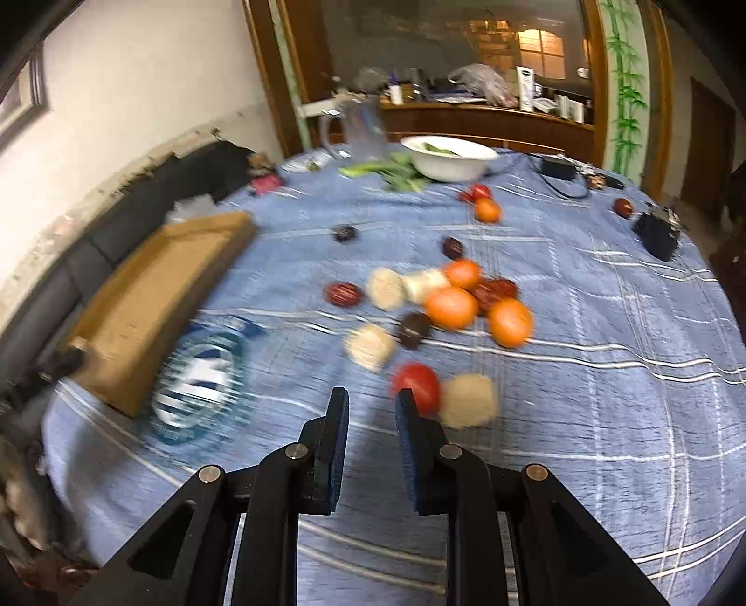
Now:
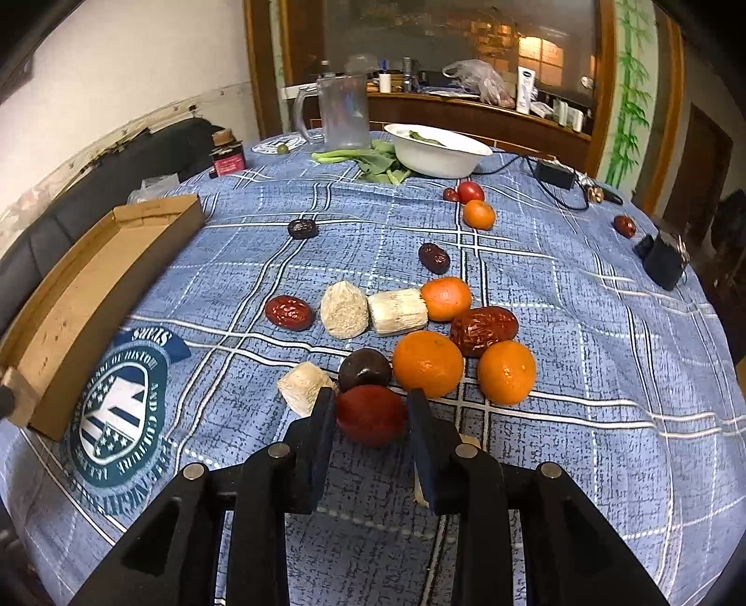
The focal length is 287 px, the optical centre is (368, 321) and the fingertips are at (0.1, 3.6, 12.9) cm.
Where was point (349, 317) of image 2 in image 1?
[394, 294]
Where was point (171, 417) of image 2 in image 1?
[254, 377]
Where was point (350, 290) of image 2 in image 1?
[392, 275]
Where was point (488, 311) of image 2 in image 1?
[495, 282]
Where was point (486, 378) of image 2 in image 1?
[495, 328]
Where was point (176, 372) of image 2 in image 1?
[253, 346]
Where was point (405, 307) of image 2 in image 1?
[435, 285]
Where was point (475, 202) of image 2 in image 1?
[485, 201]
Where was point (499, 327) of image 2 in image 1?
[505, 294]
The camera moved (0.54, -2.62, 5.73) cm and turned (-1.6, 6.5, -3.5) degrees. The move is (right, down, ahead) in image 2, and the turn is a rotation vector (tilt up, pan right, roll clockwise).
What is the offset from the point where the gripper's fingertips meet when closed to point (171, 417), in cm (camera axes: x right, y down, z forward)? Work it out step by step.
Same point in image 1: (254, 377)
Lens distortion: too large to triangulate
Depth ≈ 13.6 cm
Right of the camera ≈ -11.9 cm
Down from the camera ≈ 5.8 cm
From the fingertips = (right, down, depth) − fingertips = (-11.9, 5.8, 13.6) − (0.1, 3.6, 12.9) = (-12.0, 2.2, 0.7) cm
Between the fingers? no
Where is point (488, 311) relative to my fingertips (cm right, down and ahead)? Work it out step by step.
Same point in image 1: (495, 282)
Lens distortion: too large to triangulate
Depth ≈ 15.9 cm
Right of the camera ≈ 7.1 cm
Down from the camera ≈ -0.6 cm
From the fingertips = (right, down, depth) − fingertips = (7.1, -0.6, 15.9) − (0.1, 3.6, 12.9) = (7.0, -4.2, 3.0) cm
Between the fingers? no
